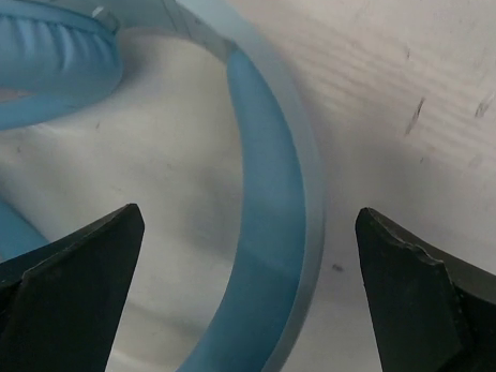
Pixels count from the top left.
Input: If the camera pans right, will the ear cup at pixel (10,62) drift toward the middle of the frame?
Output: no
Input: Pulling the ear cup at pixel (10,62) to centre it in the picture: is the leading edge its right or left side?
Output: right
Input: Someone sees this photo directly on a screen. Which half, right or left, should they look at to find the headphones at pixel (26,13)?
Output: left
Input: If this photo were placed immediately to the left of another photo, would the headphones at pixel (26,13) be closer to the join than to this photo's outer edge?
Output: no
